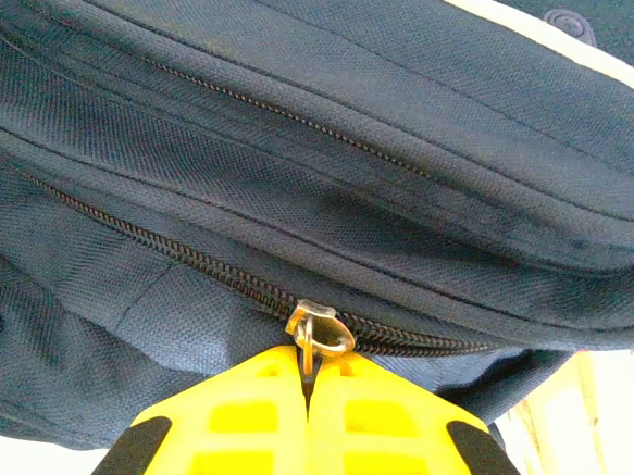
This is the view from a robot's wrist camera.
Prompt: How much is the distance from the spot at pixel x=253, y=157 to the bag at x=284, y=146?
Response: 0.8cm

Prompt: Does the bag at x=284, y=146 lie beyond 6cm of the camera? Return a boolean.
Response: True

Prompt: What's the depth of the spot at pixel x=88, y=66 in this frame?
Response: 9.2cm

Prompt: Tell me the distance between the camera and the spot at pixel x=273, y=288.
Response: 9.4cm

Prompt: So how far is the spot at pixel x=273, y=288 from the spot at pixel x=152, y=266?
Response: 2.9cm

Prompt: Please report the distance between the lens and the spot at pixel x=253, y=157.
Response: 9.4cm

Prompt: Let me know whether the spot at pixel x=152, y=266 is farther from the camera than 4cm. Return a boolean.
Response: True

Prompt: Report the depth value at the spot at pixel x=500, y=265.
Response: 9.8cm

